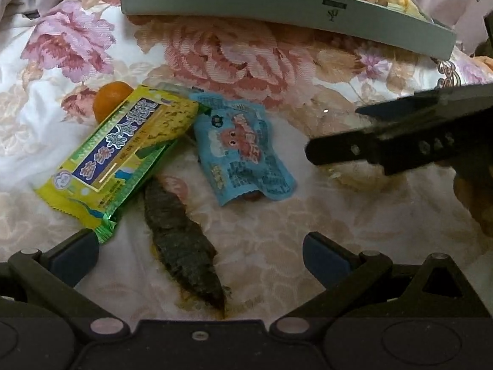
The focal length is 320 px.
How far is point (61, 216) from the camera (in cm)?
15.8
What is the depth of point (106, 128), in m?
0.189
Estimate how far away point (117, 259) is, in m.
0.145
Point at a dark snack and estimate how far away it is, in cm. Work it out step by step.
Pixel: (186, 254)
Endpoints: (161, 262), (204, 234)
Apparent size = √((204 - 161)² + (262 - 234)²) = 51 px
True size ≈ 2.6 cm
Depth = focal length × true size / apparent size = 320 × 2.6 / 51 = 16.3 cm
